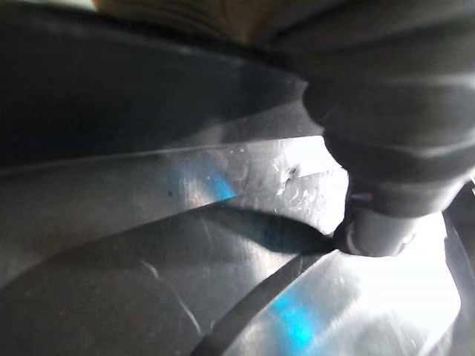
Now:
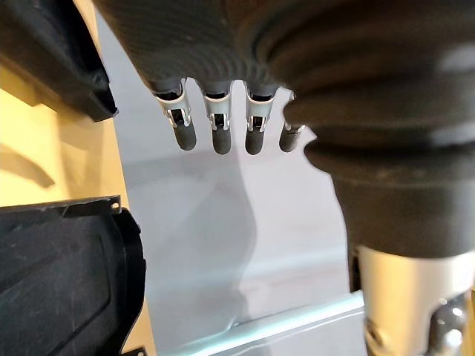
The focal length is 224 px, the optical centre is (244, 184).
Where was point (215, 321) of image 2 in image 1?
out of view
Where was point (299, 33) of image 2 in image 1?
on the gripper
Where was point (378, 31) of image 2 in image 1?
on the gripper
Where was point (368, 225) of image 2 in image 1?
on the gripper
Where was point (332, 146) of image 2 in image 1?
on the gripper
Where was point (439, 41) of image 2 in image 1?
on the gripper
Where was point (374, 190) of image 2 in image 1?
on the gripper
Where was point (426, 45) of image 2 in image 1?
on the gripper
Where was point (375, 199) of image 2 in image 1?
on the gripper
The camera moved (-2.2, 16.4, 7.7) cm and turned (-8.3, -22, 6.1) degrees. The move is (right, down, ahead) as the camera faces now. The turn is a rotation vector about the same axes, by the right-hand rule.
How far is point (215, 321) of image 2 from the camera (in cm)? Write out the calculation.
Match in image 1: out of view, so can't triangulate
Estimated depth ≈ 73.6 cm
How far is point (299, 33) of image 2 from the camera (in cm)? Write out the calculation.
Match in image 1: it moves with the camera, so can't triangulate
Estimated depth ≈ 5.3 cm
